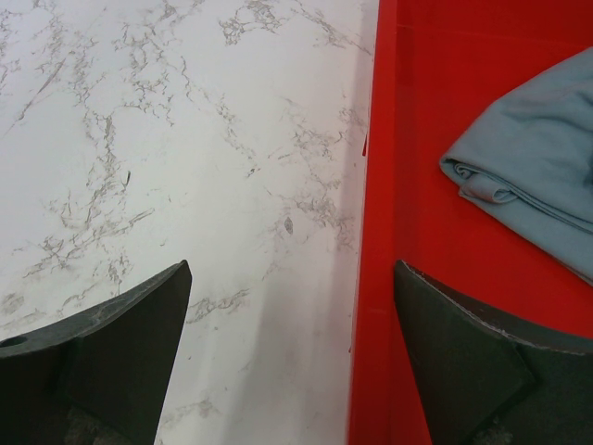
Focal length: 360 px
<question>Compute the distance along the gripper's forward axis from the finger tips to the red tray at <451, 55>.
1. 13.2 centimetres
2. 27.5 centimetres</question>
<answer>2</answer>
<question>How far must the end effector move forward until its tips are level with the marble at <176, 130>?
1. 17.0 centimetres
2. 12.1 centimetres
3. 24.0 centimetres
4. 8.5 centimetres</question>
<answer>1</answer>
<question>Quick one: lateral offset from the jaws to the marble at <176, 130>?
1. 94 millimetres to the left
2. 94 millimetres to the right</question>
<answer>1</answer>
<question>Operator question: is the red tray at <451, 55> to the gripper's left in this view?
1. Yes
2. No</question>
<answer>2</answer>
